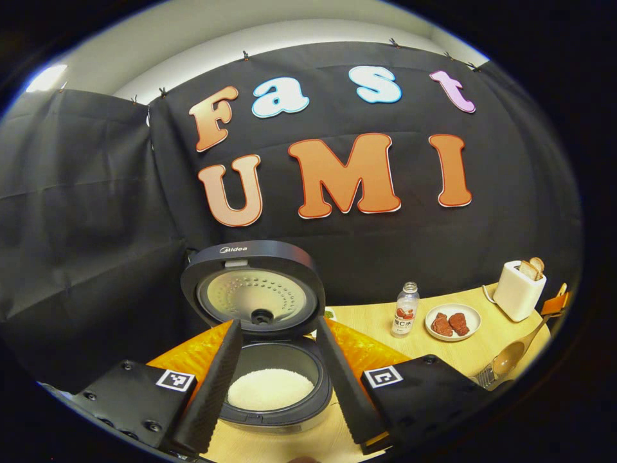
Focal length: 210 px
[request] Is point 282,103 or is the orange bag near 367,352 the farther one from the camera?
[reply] point 282,103
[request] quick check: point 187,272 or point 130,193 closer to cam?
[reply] point 187,272
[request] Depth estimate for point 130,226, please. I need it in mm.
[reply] 621 mm
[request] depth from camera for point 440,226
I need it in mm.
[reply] 674 mm
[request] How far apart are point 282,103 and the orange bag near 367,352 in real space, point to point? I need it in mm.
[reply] 895 mm
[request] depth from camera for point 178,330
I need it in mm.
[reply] 755 mm
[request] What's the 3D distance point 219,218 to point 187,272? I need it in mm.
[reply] 643 mm
